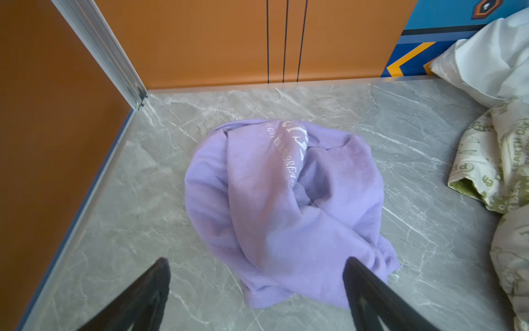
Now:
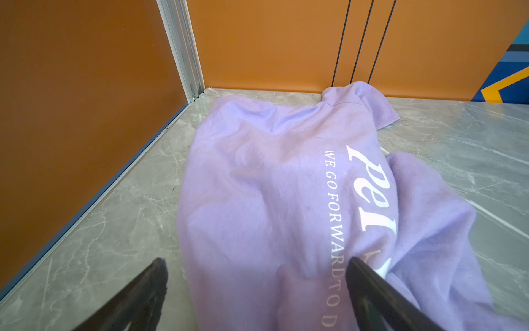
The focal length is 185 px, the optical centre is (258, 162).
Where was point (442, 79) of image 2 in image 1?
[356, 62]
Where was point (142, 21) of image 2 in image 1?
[54, 47]
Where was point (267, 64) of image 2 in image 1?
[203, 63]
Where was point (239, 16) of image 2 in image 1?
[162, 20]
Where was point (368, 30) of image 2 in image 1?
[289, 26]
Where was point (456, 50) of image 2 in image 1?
[363, 38]
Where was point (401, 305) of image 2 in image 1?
on the gripper
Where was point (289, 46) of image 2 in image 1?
[220, 44]
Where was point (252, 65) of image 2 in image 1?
[189, 65]
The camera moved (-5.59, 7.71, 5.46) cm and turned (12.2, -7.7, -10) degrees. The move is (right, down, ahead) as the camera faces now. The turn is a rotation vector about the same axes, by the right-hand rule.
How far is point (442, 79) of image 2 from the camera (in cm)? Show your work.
Match in image 1: (356, 62)
Lens distortion: small, but non-square pixels can throw off triangulation
Depth ≈ 37.1 cm
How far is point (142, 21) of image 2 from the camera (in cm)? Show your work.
Match in image 1: (54, 47)
Lens distortion: small, but non-square pixels can throw off triangulation
Depth ≈ 32.8 cm
